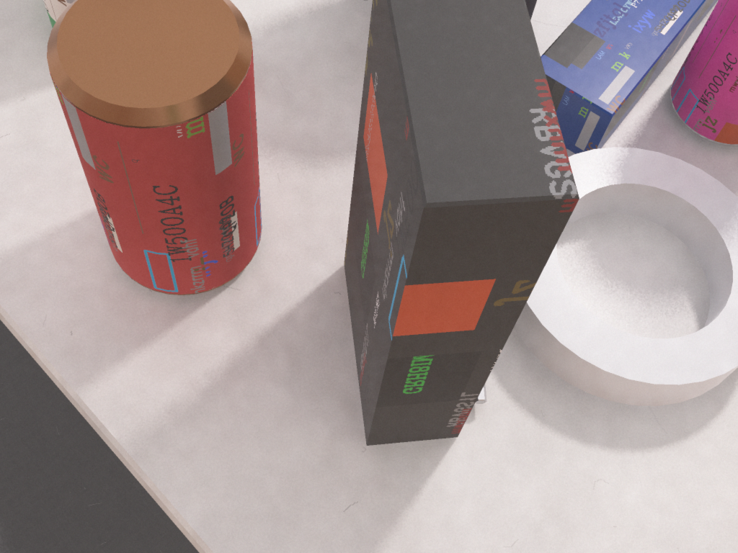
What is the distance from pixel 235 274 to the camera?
0.382 metres

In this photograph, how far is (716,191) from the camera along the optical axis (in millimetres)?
401

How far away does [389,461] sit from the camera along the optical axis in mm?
355

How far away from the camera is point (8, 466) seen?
1001mm

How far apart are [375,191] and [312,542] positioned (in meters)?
0.141

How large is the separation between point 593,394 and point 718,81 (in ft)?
0.522

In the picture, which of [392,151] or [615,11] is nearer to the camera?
[392,151]

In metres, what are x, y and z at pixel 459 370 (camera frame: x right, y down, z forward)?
(0.030, 0.031, 0.297)

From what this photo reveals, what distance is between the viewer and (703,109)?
0.430 metres

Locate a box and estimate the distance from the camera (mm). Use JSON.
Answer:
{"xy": [447, 207], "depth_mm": 206}

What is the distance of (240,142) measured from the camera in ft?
1.029

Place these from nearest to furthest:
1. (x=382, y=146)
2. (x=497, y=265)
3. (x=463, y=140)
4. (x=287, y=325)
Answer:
1. (x=463, y=140)
2. (x=497, y=265)
3. (x=382, y=146)
4. (x=287, y=325)

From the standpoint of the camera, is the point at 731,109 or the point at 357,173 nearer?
the point at 357,173

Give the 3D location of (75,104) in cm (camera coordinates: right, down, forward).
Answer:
(-9.2, -5.4, 28.1)

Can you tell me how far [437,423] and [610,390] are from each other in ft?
0.253

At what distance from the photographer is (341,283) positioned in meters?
0.392

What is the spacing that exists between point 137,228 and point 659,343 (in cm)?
21.0

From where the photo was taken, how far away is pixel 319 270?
394 millimetres
